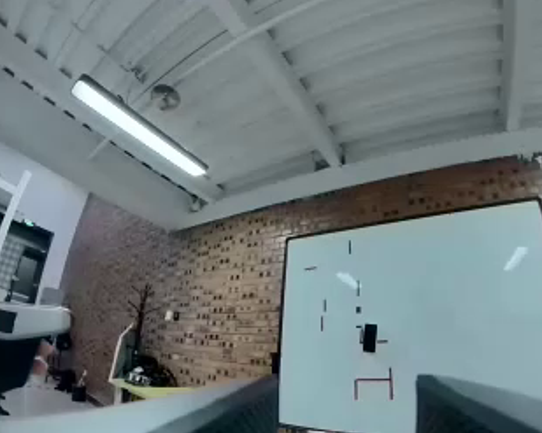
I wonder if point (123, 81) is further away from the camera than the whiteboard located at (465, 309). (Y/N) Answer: Y.
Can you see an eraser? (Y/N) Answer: Y.
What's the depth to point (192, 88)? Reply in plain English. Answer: The scene depth at point (192, 88) is 2.08 meters.
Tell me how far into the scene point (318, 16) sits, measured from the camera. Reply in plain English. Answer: Point (318, 16) appears at a camera distance of 1.47 meters.
